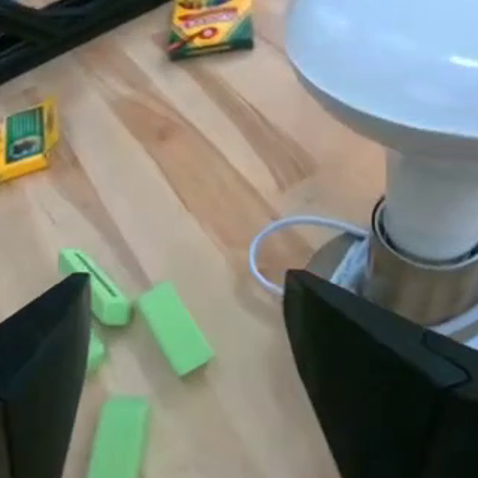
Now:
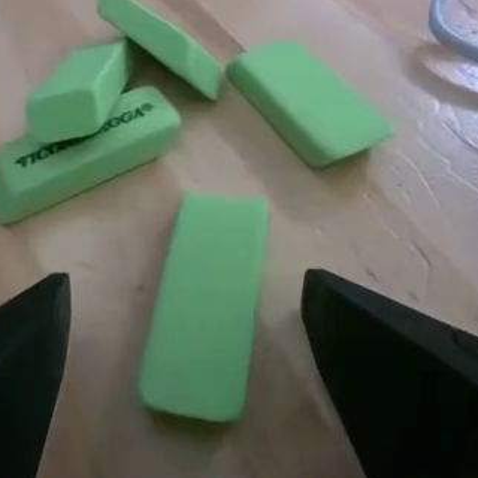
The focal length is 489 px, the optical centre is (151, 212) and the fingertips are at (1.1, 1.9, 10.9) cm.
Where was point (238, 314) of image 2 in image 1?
[127, 476]
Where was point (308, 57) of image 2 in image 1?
[175, 300]
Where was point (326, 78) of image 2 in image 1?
[182, 317]
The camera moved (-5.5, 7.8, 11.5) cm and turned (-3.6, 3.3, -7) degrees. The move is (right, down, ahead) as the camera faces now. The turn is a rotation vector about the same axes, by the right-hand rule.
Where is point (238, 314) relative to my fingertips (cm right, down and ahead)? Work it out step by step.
Match in image 1: (127, 476)
Lens distortion: small
With the camera's turn undone = (127, 476) rotated by (3.6, -3.3, 7) degrees = (70, 433)
Shift in x = 70 - 238 = -168 px
Pixels from centre = 70 - 151 = -81 px
Depth = (focal length × move right - pixels from centre × move ahead) / shift = (489 × (-5.5) - (-81) × 11.5) / (-168) = (-2689.5 - (-931.5)) / (-168) = -1758 / (-168) = 10.5 cm
Right of the camera = (x - centre x) × depth / focal length = (238 - 151) × 10.5 / 489 = 1.9 cm
Down from the camera = (y - centre y) × depth / focal length = (314 - 212) × 10.5 / 489 = 2.2 cm
Offset = (right, down, depth) - fingertips = (1.9, 2.2, 10.5) - (1.1, 1.9, 10.9) = (0.8, 0.3, -0.4) cm
Is that point where the fingertips would close? yes
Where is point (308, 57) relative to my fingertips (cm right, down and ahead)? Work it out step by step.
Match in image 1: (175, 300)
Lens distortion: small
With the camera's turn undone = (175, 300) rotated by (3.6, -3.3, 7) degrees = (138, 269)
Shift in y = 269 - 57 = 212 px
Pixels from centre = 269 - 212 = 57 px
Depth = (focal length × move down - pixels from centre × move ahead) / shift = (489 × 7.8 - 57 × 11.5) / 212 = (3814.2 - 655.5) / 212 = 3158.7 / 212 = 14.9 cm
Right of the camera = (x - centre x) × depth / focal length = (308 - 151) × 14.9 / 489 = 4.8 cm
Down from the camera = (y - centre y) × depth / focal length = (57 - 212) × 14.9 / 489 = -4.7 cm
Offset = (right, down, depth) - fingertips = (4.8, -4.7, 14.9) - (1.1, 1.9, 10.9) = (3.7, -6.6, 4.0) cm
Is that point where the fingertips would close? no
